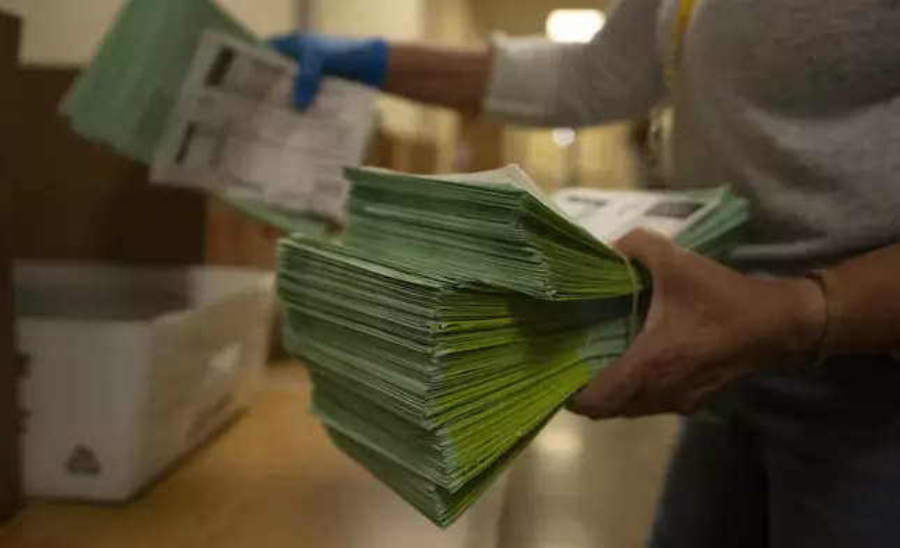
- What is the distance between the camera and the blue latex glove?
- Approximately 1.307 m.
- Depth estimate for the white paper in stack at (263, 129), please.
- Approximately 1.314 m.
- Guess how far the sorted paper pile at (459, 322) is from the lens.
- Approximately 0.876 m.
